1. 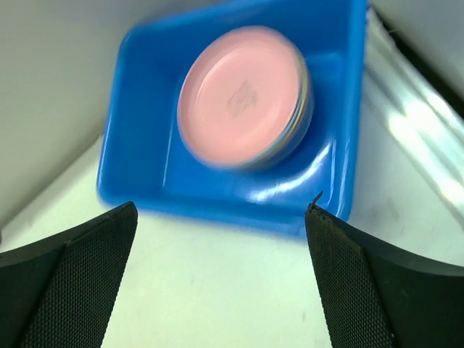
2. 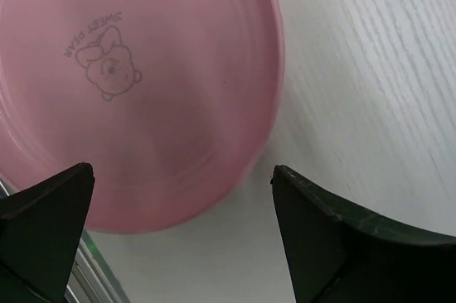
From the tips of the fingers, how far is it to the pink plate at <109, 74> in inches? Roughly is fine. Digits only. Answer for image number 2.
3
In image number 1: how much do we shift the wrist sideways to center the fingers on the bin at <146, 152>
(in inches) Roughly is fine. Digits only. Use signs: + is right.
-6
